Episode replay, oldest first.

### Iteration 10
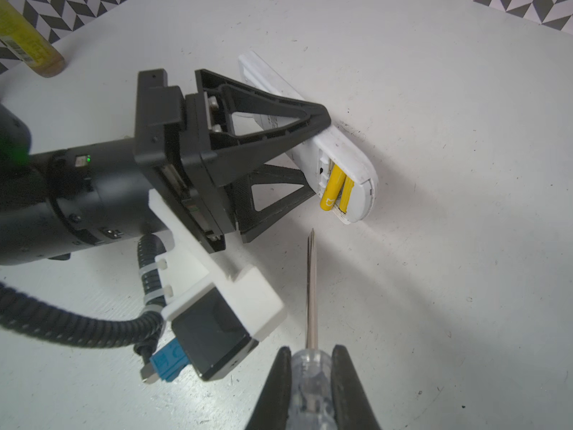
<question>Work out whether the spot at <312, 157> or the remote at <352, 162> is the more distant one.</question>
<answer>Of the spot at <312, 157> and the remote at <352, 162>, the one with the larger depth is the spot at <312, 157>.</answer>
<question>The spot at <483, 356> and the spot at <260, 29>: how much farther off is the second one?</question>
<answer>Along the viewing axis, the spot at <260, 29> lies beyond the spot at <483, 356> by 24.9 centimeters.</answer>
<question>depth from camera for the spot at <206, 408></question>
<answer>The scene depth at the spot at <206, 408> is 18.1 centimeters.</answer>
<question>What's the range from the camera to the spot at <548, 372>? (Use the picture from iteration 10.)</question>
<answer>Along the camera's viewing axis, the spot at <548, 372> is 14.1 centimeters out.</answer>
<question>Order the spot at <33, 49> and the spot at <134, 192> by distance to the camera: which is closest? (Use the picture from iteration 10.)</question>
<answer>Comparing the spot at <33, 49> and the spot at <134, 192>, the smaller distance from the camera belongs to the spot at <134, 192>.</answer>

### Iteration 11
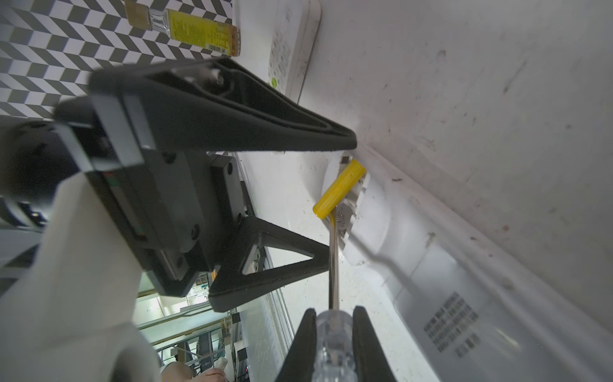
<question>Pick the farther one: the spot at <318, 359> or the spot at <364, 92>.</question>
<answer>Checking the spot at <318, 359> against the spot at <364, 92>, the farther from the camera turns out to be the spot at <364, 92>.</answer>
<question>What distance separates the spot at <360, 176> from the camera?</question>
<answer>The scene depth at the spot at <360, 176> is 12.3 centimeters.</answer>
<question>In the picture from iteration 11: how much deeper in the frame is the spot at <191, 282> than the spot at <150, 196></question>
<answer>Seen from the camera, the spot at <191, 282> lies further off than the spot at <150, 196> by about 5.2 centimeters.</answer>
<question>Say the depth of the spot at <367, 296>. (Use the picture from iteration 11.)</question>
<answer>The camera is separated from the spot at <367, 296> by 13.4 centimeters.</answer>
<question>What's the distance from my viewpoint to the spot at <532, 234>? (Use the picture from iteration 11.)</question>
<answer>The camera is separated from the spot at <532, 234> by 6.5 centimeters.</answer>
